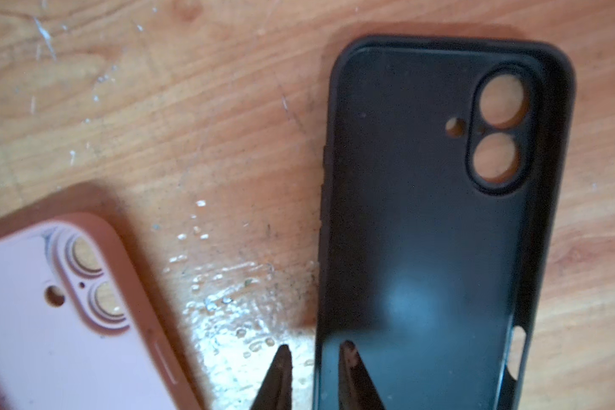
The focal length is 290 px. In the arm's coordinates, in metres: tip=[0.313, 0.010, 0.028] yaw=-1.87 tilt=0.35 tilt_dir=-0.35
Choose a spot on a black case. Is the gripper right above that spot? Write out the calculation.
Black case: at (424, 235)
Where the gripper would land: (318, 338)
Offset right in the image: about 0.038 m
Offset up in the image: about 0.037 m
Image right, in the arm's axes = (cos(yaw), sin(yaw)) = (cos(-1.87), sin(-1.87)) = (-0.295, -0.956)
Image up, in the arm's axes = (-sin(yaw), cos(yaw)) = (0.956, -0.295)
Move = offset right * image right + offset up * image up = 0.038 * (-0.295, -0.956) + 0.037 * (0.956, -0.295) = (0.024, -0.047) m
Target = tip + move = (0.313, 0.010) + (0.024, -0.047) = (0.337, -0.037) m
Distance to move = sqrt(0.024^2 + (-0.047)^2) = 0.053 m
Lined up (within 0.02 m)? 0.053 >= 0.02, so no
